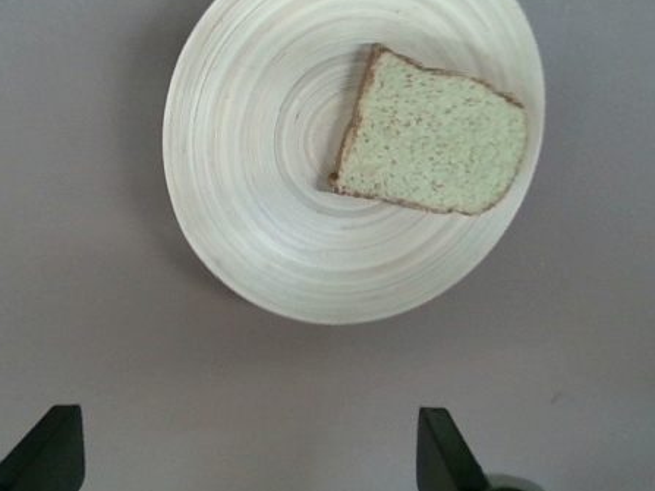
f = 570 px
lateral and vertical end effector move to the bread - 0.127 m to the right, then 0.105 m up
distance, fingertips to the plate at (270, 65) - 0.313 m
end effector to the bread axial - 0.298 m
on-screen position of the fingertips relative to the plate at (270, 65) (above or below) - below
